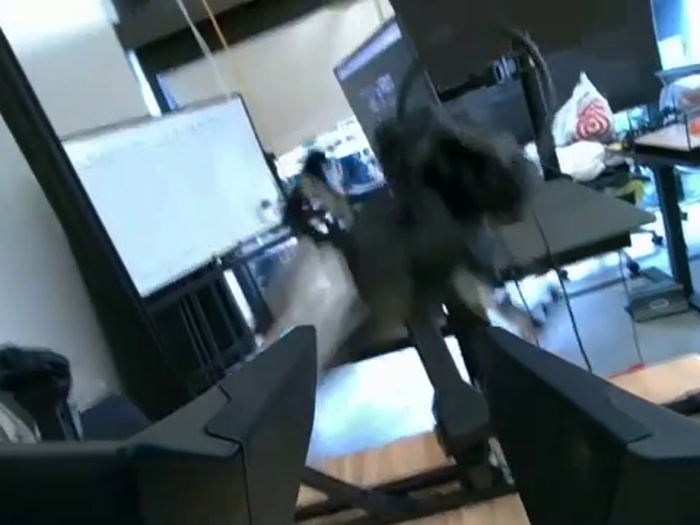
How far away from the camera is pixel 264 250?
3.04 meters

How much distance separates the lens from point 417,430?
6.765 feet

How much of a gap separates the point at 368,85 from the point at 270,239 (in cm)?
199.7

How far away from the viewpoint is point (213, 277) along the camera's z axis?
278.2cm

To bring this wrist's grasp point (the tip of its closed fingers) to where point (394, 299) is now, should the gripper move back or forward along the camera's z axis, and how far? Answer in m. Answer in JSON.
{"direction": "forward", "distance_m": 0.167}

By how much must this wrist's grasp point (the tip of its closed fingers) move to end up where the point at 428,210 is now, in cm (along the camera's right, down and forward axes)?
(3.4, -4.9, 16.8)

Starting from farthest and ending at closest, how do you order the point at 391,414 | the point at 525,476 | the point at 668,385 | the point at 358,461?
the point at 391,414
the point at 358,461
the point at 668,385
the point at 525,476

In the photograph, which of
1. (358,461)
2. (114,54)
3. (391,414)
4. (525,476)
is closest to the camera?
(525,476)

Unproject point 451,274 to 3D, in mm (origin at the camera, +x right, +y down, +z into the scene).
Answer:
(58, 7, 269)

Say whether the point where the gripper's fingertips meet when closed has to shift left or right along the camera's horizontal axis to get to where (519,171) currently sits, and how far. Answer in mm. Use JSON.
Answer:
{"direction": "right", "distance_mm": 90}

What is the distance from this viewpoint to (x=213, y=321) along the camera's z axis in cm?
293.7

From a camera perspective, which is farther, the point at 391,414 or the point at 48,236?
the point at 48,236

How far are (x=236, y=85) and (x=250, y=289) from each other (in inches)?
54.40

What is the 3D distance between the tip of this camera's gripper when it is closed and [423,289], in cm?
16.7

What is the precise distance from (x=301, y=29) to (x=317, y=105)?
47.0cm

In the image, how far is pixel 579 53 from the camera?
293.8cm

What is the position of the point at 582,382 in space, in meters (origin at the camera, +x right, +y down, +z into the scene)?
(0.037, 0.019, 0.075)

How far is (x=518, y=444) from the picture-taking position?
8.5 cm

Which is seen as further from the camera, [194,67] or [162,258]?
[194,67]

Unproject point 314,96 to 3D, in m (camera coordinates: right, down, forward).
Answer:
(-0.234, -1.090, 3.108)

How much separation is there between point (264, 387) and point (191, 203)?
9.130 ft

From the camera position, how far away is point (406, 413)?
2.21m

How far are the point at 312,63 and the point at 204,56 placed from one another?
2.311 feet

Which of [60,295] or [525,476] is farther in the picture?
[60,295]

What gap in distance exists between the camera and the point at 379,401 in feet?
7.79

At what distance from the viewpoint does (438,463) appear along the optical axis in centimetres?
74.5

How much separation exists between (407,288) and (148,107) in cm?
330.3
